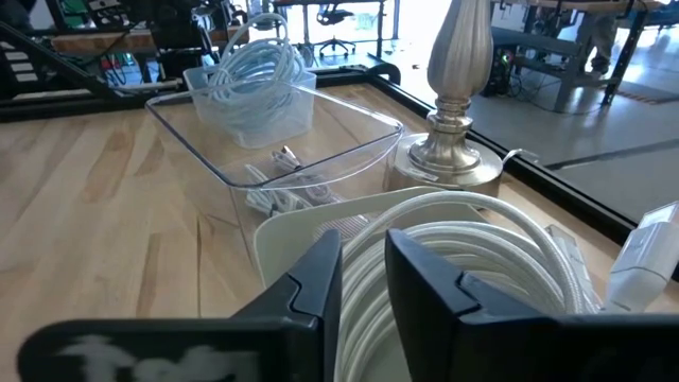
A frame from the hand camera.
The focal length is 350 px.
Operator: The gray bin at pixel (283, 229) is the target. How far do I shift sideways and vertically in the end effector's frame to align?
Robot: 4.4 cm to the left; 4.1 cm down
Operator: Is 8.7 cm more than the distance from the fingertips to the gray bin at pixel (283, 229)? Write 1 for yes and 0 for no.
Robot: 0
